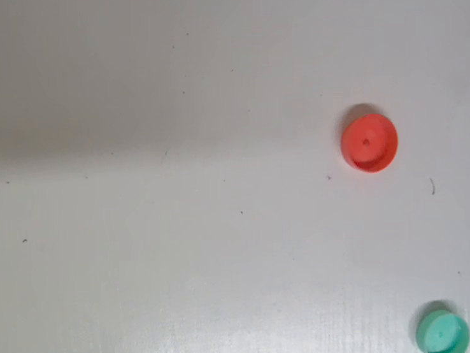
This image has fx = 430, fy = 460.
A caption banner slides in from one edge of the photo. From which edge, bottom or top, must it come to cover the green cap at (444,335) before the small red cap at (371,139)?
bottom
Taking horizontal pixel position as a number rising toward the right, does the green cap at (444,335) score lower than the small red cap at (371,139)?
no
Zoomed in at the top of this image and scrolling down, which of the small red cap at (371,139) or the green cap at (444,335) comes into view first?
the small red cap
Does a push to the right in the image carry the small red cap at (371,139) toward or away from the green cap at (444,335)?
toward
